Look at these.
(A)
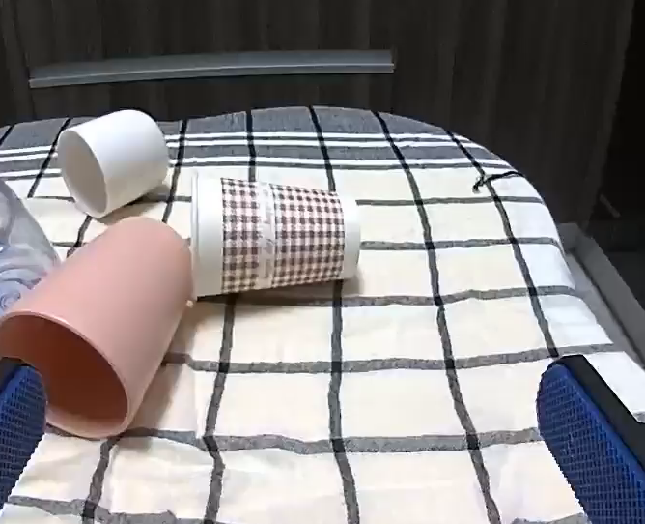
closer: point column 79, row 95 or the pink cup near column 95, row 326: pink cup near column 95, row 326
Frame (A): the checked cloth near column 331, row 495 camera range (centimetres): 24
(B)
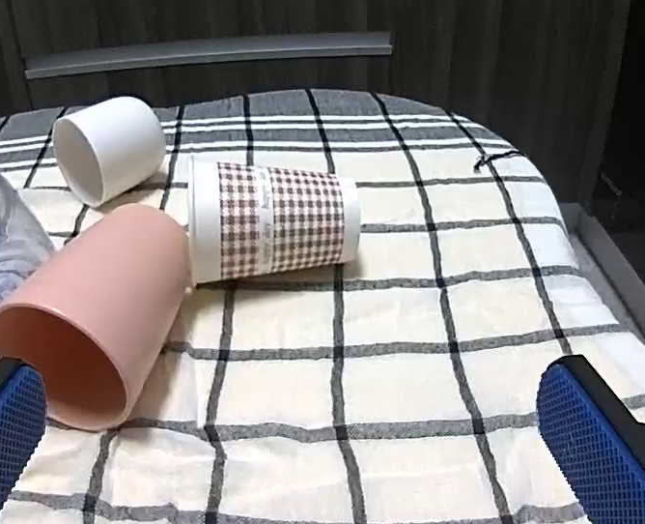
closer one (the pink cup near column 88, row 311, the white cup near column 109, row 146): pink cup
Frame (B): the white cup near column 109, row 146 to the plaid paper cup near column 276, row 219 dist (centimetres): 14
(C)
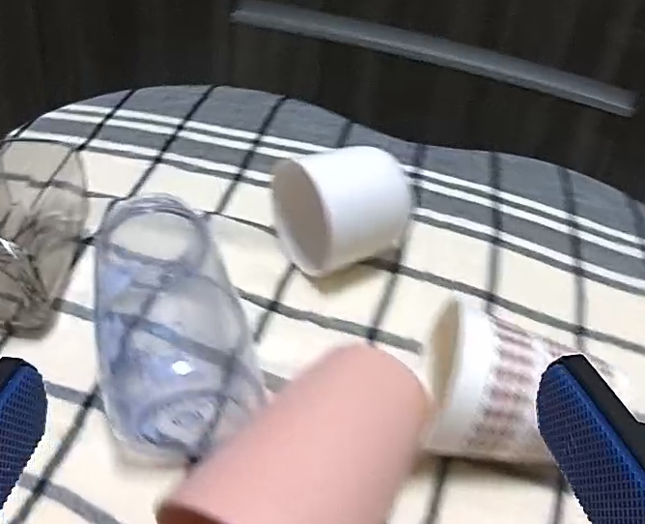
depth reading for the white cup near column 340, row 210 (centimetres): 31
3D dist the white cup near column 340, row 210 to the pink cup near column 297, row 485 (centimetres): 16
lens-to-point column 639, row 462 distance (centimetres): 8
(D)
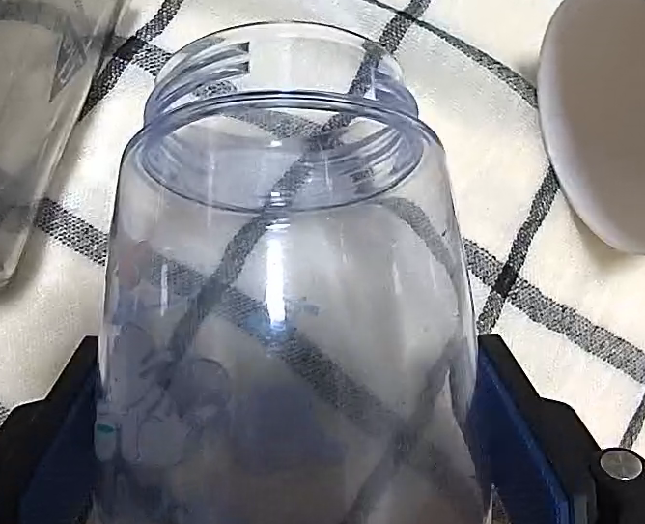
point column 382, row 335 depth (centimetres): 9
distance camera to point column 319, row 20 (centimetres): 16
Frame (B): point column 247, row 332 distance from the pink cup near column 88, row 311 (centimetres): 10
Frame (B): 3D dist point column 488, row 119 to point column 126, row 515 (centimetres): 89
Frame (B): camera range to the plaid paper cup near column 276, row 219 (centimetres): 31
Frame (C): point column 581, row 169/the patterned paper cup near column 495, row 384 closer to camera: patterned paper cup near column 495, row 384
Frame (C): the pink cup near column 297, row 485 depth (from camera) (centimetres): 19
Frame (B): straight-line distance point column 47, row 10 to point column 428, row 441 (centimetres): 83
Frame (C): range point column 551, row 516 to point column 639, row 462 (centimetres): 21
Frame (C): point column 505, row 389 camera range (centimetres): 23
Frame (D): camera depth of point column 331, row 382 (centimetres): 8
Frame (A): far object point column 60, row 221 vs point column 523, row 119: point column 523, row 119
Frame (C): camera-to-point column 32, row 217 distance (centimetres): 27
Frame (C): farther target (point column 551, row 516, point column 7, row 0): point column 7, row 0
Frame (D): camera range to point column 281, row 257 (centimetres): 9
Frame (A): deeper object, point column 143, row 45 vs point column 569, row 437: point column 143, row 45
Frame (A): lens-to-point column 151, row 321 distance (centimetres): 26
